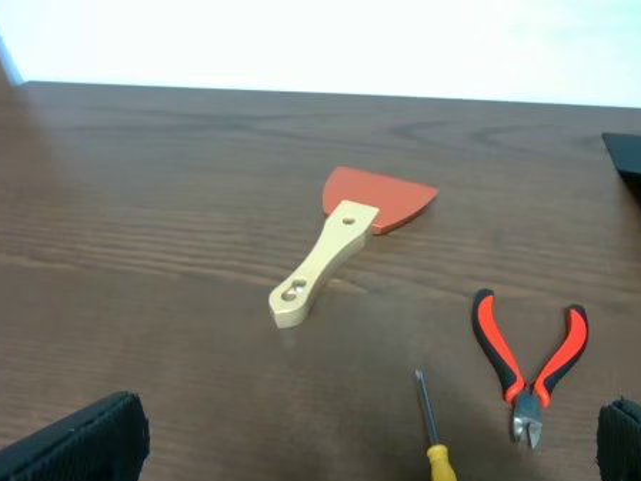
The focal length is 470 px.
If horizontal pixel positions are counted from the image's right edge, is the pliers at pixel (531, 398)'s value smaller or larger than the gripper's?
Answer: smaller
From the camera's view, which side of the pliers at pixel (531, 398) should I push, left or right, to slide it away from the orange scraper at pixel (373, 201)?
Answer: left
